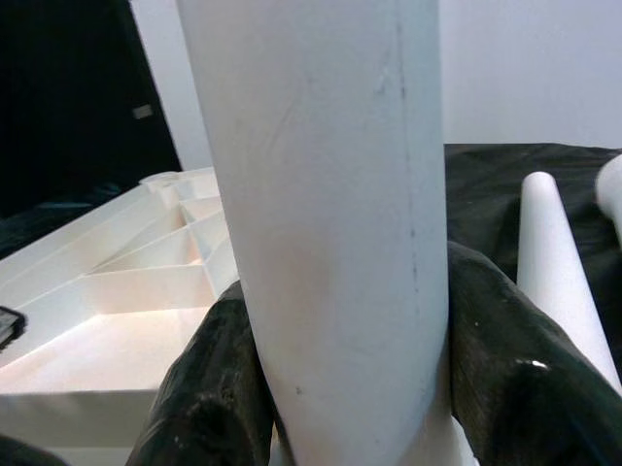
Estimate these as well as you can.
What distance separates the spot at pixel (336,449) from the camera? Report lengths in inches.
2.6 inches
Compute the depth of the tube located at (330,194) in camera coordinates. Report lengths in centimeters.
5.4 centimeters
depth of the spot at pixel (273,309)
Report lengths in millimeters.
61 millimeters
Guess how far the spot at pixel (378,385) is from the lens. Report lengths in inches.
2.4 inches
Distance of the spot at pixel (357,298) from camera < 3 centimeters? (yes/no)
no
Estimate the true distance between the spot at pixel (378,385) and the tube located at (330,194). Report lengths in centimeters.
3.2 centimeters
